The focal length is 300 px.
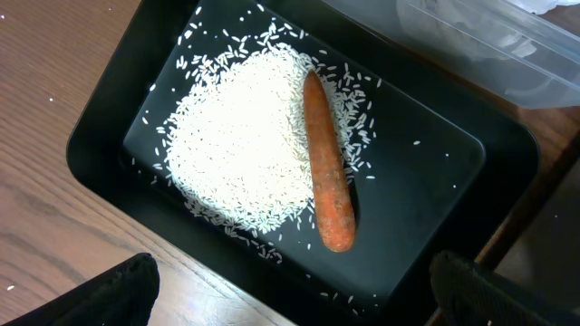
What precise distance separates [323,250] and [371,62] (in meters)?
0.145

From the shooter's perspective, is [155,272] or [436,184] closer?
[155,272]

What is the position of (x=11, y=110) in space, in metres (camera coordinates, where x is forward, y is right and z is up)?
(0.249, -0.240, 0.045)

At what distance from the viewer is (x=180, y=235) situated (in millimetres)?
213

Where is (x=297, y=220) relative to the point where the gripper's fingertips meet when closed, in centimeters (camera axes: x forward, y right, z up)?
(13.6, 0.5, -1.1)

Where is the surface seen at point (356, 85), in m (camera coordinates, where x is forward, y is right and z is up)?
(0.219, 0.048, 0.058)

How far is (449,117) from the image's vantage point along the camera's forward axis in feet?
0.698

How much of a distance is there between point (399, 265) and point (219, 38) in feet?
0.734

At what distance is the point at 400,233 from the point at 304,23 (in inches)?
6.78

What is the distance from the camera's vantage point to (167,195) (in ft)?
0.781

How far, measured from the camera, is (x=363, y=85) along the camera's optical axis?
21.9 cm

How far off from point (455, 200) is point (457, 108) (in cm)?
7.0

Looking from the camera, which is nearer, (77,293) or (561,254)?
(77,293)

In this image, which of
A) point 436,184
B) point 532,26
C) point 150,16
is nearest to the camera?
point 532,26

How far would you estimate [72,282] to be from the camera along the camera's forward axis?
0.256 meters

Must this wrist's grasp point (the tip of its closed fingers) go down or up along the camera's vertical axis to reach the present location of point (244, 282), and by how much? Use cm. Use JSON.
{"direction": "down", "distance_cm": 5.0}

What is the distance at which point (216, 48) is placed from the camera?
0.226m

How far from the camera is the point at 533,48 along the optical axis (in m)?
0.148

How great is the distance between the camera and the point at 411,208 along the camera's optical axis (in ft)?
0.733

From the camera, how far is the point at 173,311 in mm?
249

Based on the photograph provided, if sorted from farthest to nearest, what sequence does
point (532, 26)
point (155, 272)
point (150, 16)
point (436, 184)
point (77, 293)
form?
point (436, 184) > point (150, 16) > point (532, 26) > point (155, 272) > point (77, 293)

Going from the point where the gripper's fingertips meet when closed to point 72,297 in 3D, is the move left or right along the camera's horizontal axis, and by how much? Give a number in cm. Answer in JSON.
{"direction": "left", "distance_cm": 4.7}

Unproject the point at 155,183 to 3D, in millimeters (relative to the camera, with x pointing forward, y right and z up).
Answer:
(238, -111, -16)

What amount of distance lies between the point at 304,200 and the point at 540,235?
178 millimetres

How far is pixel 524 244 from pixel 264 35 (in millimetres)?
251

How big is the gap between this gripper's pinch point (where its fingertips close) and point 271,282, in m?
0.140
